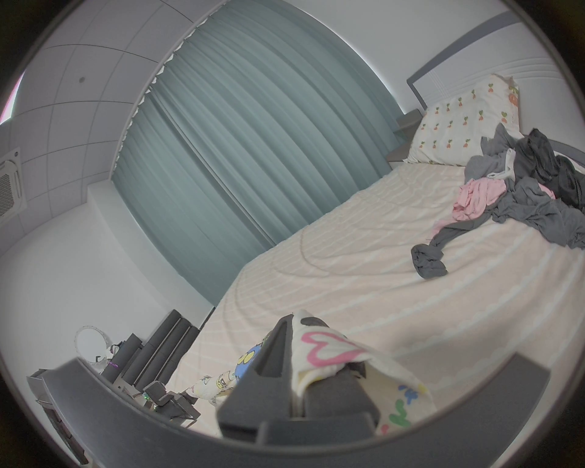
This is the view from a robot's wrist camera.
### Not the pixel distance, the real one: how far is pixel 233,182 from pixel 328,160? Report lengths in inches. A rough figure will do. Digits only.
35

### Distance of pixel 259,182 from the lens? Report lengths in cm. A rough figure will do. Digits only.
139

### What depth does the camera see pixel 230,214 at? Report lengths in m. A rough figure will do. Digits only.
1.55

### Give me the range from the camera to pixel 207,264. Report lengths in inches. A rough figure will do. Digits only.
75

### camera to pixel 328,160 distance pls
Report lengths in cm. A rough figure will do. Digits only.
123

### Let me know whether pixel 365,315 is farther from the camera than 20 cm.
Yes.

